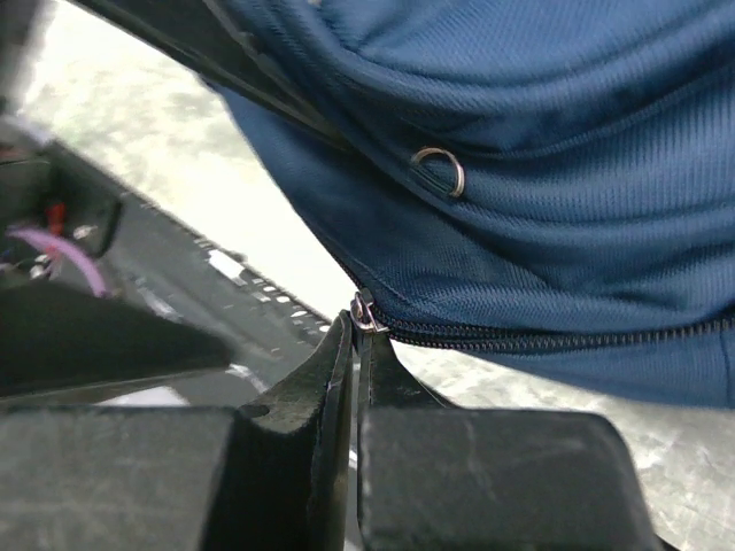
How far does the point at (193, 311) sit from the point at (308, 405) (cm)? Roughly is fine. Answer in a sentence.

A straight line from the point at (308, 405) to the point at (193, 311) would be 29 cm long.

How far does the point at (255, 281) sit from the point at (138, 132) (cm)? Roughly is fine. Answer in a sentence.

A straight line from the point at (138, 132) to the point at (255, 281) would be 17 cm long.

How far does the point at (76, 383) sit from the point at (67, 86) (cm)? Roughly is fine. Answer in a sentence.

A straight line from the point at (67, 86) to the point at (76, 383) would be 40 cm long.

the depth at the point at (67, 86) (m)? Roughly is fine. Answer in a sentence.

From the lens, the point at (67, 86) is about 0.40 m away.

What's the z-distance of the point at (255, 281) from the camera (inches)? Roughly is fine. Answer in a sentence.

The point at (255, 281) sits 13 in from the camera.

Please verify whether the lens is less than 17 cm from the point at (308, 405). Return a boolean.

true

